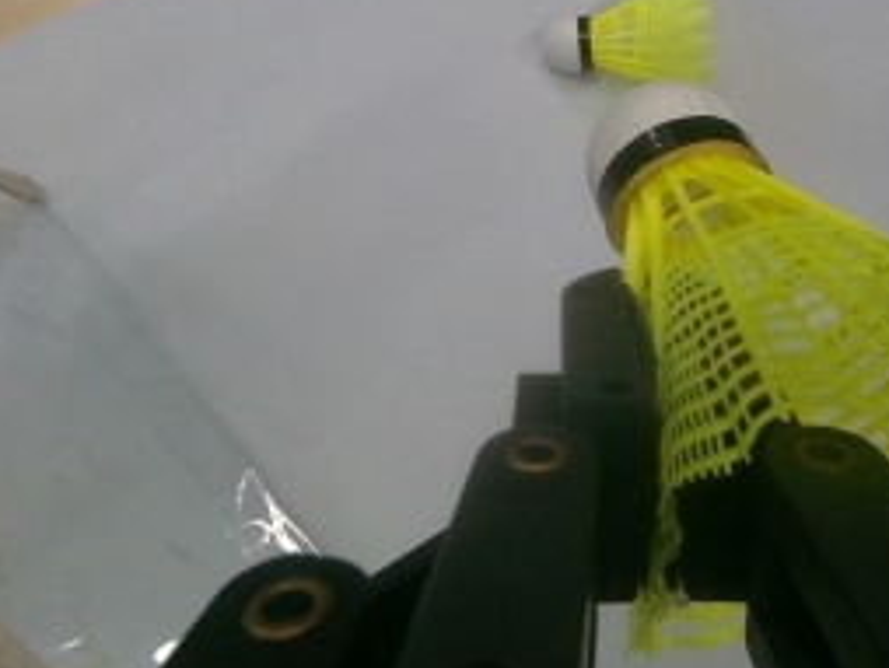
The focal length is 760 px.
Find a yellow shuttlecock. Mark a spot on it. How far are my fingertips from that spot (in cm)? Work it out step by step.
Where the fingertips would meet: at (633, 330), depth ≈ 11.2 cm
Yellow shuttlecock: at (649, 36), depth ≈ 35.5 cm
Ahead = object depth - fingertip depth = 35.5 - 11.2 = 24.3 cm
Right of the fingertips ≈ 3.1 cm
Down from the fingertips ≈ -12.3 cm
Distance = sqrt(ahead^2 + right^2 + down^2) = sqrt(24.3^2 + 3.1^2 + (-12.3)^2) = 27.4 cm
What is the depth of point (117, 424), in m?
0.273
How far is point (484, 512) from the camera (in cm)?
6.5
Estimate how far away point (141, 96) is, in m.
0.329
